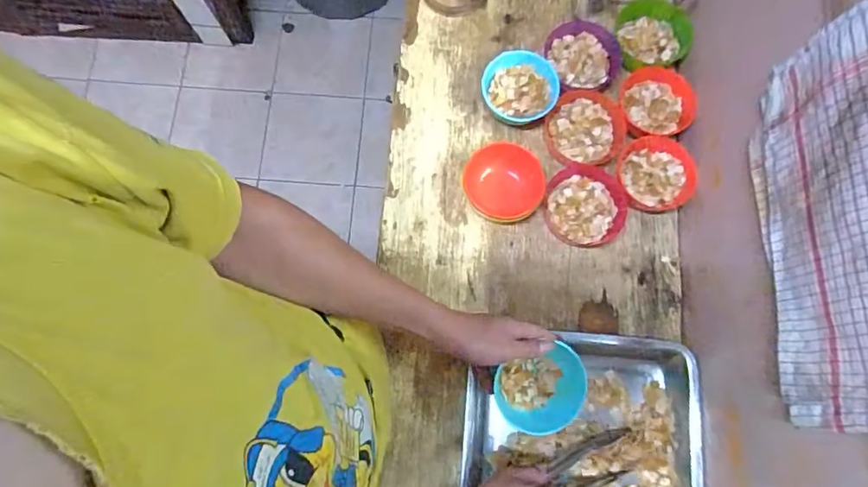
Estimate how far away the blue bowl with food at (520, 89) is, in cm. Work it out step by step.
Edge pixels: (480, 87), (560, 87)
True size: about 12.2 cm
Size in the image = 560 - 480 = 80 px
Focal length: about 500 px
Distance = focal length * true size / size in the image = 500 * 12.2 / 80 = 76.2 cm
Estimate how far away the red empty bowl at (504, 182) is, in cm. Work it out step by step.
Edge pixels: (462, 182), (546, 182)
True size: about 12.3 cm
Size in the image = 546 - 462 = 84 px
Distance = focal length * true size / size in the image = 500 * 12.3 / 84 = 73.2 cm
